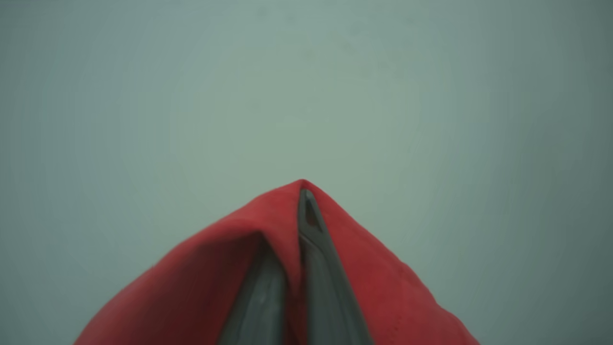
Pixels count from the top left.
depth of the spot at pixel (238, 76)
I'd say 51.5 centimetres.
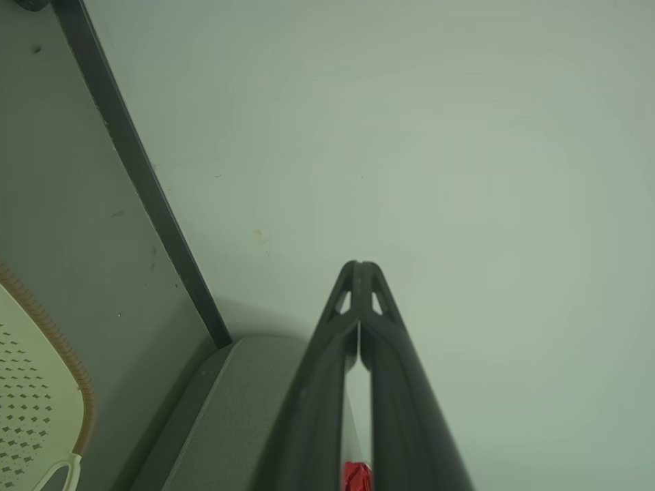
depth of the spot at pixel (48, 276)
I'd say 48.2 centimetres.
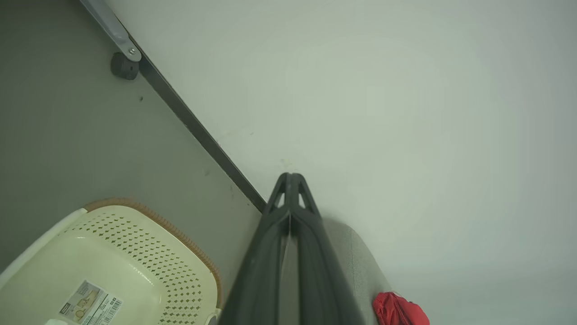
depth of the spot at pixel (311, 144)
I'd say 62.1 centimetres.
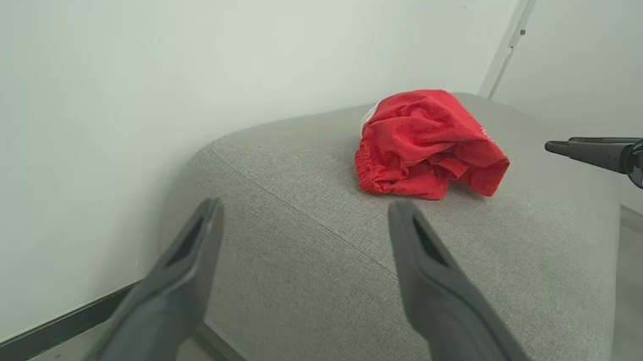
depth of the spot at pixel (513, 284)
I'd say 41.6 centimetres.
